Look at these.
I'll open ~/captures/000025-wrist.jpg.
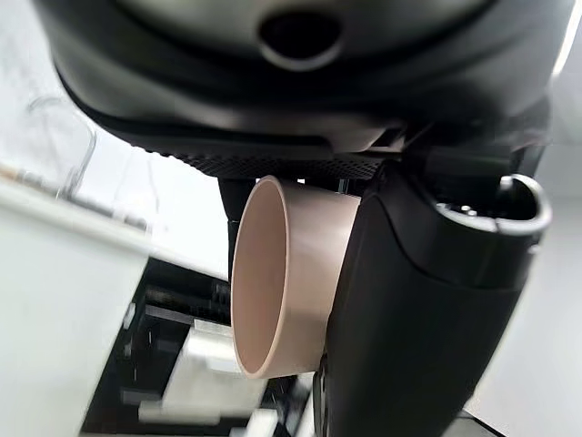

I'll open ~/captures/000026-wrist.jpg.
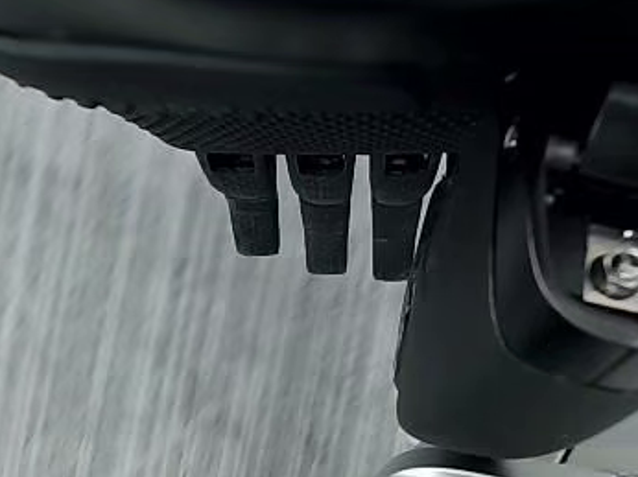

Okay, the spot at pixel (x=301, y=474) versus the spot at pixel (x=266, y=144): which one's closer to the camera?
the spot at pixel (x=266, y=144)

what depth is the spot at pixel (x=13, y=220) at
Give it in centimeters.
roughly 64.5 cm

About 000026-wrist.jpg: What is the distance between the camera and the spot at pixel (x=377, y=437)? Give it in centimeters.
roughly 61.2 cm

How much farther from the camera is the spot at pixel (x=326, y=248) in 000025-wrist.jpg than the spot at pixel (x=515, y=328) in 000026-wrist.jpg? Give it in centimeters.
2.5 cm

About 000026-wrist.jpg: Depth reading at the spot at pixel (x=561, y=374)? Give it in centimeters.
roughly 7.0 cm

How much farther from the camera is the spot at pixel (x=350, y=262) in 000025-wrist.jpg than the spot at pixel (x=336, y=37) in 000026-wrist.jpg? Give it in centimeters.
2.1 cm

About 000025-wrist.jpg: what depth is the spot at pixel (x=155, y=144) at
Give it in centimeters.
roughly 6.3 cm

